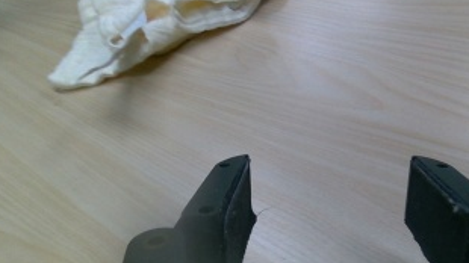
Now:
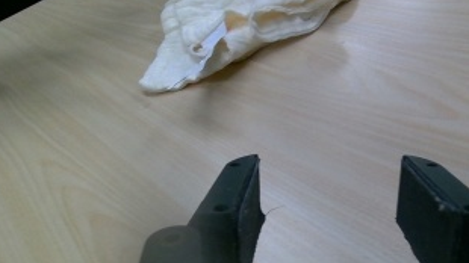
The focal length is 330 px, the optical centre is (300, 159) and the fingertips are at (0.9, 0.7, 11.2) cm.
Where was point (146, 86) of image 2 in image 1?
[56, 82]
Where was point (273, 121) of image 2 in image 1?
[195, 117]
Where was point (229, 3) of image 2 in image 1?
out of view
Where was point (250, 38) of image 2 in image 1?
[172, 28]
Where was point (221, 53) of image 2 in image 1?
[140, 45]
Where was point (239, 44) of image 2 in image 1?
[160, 35]
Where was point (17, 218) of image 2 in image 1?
out of view
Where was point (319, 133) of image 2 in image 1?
[243, 128]
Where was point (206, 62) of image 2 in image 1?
[123, 55]
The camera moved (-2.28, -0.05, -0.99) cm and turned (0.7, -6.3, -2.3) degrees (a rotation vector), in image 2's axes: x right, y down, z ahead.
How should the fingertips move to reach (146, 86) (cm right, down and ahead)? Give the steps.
In image 1: (56, 82)
Lens distortion: small
Corrected for the turn = (56, 82) rotated by (-0.7, 6.3, 2.3) degrees = (112, 83)
Parallax in x = 112 - 146 = -34 px
Pixels from centre = 112 - 300 = -188 px
Depth = (focal length * move right - pixels from centre * move ahead) / parallax = (330 * (-2.28) - (-188) * (-0.99)) / (-34) = (-752.4 - 186.12) / (-34) = -938.52 / (-34) = 27.6 cm
Right of the camera: about -13.0 cm
Down from the camera: about -6.2 cm
From the fingertips = (right, down, depth) - fingertips = (-13.0, -6.2, 27.6) - (0.9, 0.7, 11.2) = (-13.9, -6.9, 16.4) cm
Between the fingers? no
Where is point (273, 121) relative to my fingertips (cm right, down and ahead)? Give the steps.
In image 1: (195, 117)
Lens distortion: small
Corrected for the turn = (195, 117) rotated by (-0.7, 6.3, 2.3) degrees = (235, 119)
Parallax in x = 235 - 273 = -38 px
Pixels from centre = 235 - 300 = -65 px
Depth = (focal length * move right - pixels from centre * move ahead) / parallax = (330 * (-2.28) - (-65) * (-0.99)) / (-38) = (-752.4 - 64.35) / (-38) = -816.75 / (-38) = 21.5 cm
Right of the camera = (x - centre x) * depth / focal length = (273 - 300) * 21.5 / 330 = -1.8 cm
Down from the camera = (y - centre y) * depth / focal length = (121 - 159) * 21.5 / 330 = -2.5 cm
From the fingertips = (right, down, depth) - fingertips = (-1.8, -2.5, 21.5) - (0.9, 0.7, 11.2) = (-2.7, -3.2, 10.3) cm
Between the fingers? no
